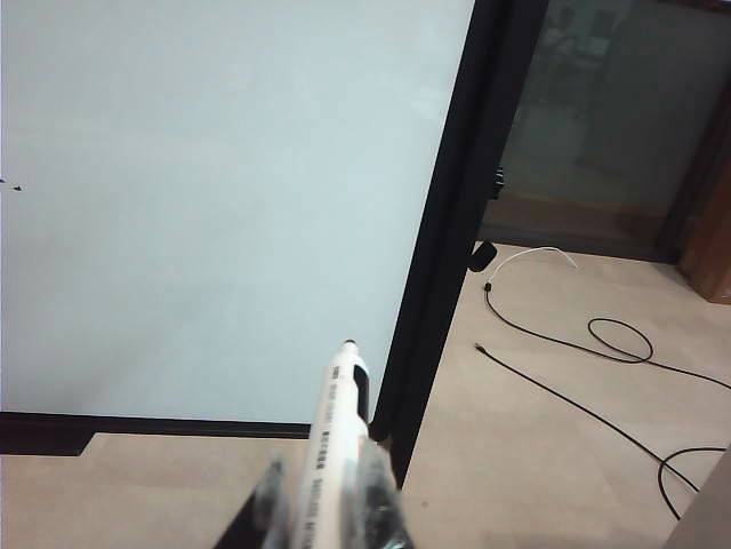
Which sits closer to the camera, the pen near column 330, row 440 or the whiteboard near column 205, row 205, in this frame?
The pen is closest.
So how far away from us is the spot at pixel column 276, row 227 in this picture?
13.1 inches from the camera.
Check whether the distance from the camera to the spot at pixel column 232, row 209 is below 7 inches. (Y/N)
N
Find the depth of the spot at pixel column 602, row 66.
It's 85.7 inches away.
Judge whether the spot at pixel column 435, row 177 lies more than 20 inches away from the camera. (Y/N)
N
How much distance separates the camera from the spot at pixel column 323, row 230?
It's 13.3 inches away.
